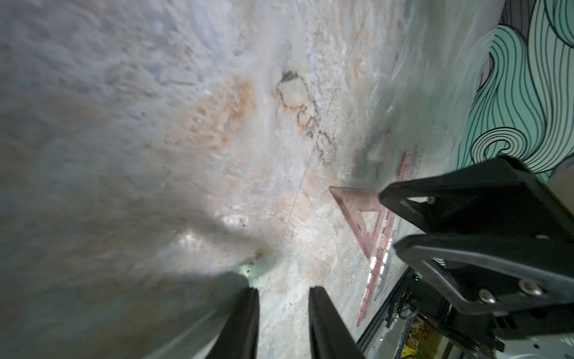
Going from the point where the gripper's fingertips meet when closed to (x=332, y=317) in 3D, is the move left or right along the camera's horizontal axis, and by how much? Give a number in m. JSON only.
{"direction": "right", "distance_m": 0.018}

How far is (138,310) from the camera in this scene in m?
0.06

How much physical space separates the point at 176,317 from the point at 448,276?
15.7 centimetres

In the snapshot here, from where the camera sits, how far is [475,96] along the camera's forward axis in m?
0.50

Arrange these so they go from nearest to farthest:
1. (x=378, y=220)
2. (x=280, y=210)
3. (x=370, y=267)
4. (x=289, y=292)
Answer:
(x=280, y=210) < (x=289, y=292) < (x=378, y=220) < (x=370, y=267)

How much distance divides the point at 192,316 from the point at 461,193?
0.588ft

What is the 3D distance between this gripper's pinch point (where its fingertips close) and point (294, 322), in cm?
5.8

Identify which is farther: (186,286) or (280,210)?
(280,210)

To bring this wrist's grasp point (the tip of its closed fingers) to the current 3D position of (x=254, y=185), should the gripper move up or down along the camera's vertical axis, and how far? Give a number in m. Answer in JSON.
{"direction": "up", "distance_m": 0.049}

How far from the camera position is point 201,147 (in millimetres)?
64

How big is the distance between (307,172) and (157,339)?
87mm

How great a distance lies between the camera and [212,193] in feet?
0.23

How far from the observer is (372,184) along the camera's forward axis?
0.564 ft

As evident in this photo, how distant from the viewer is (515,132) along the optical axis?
50.9 cm

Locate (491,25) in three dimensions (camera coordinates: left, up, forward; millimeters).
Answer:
(-408, 288, 392)

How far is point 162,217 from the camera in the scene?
0.06 m

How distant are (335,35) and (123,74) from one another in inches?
3.44

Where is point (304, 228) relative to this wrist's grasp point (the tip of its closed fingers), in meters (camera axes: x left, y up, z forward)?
(-0.013, 0.026, 0.021)

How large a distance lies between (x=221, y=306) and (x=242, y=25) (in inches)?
3.94

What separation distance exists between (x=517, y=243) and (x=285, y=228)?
12.4cm

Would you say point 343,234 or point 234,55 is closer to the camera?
point 234,55

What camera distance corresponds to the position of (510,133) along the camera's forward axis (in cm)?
51.5

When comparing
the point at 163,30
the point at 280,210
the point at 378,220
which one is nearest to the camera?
the point at 163,30

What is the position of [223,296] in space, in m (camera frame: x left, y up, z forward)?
(0.025, -0.046, 0.086)

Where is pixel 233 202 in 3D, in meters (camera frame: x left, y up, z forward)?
(0.019, -0.007, 0.077)

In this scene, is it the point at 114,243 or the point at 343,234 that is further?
the point at 343,234

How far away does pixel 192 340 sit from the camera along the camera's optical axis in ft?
0.26
